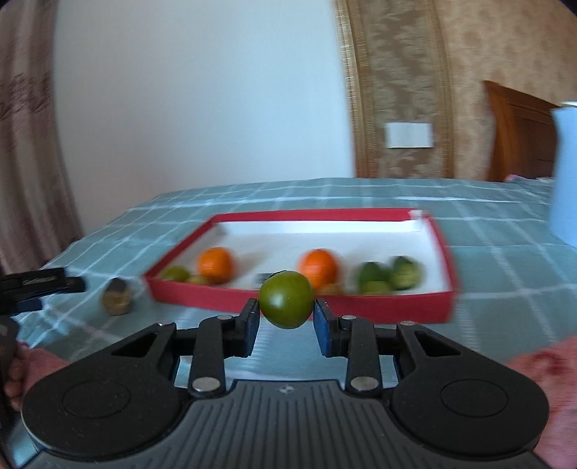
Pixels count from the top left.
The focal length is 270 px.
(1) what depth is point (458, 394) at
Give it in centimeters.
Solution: 4.5 cm.
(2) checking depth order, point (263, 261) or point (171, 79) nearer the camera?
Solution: Point (263, 261).
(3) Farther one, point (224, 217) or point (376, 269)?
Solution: Point (224, 217).
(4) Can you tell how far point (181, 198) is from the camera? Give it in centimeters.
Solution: 68.5 cm.
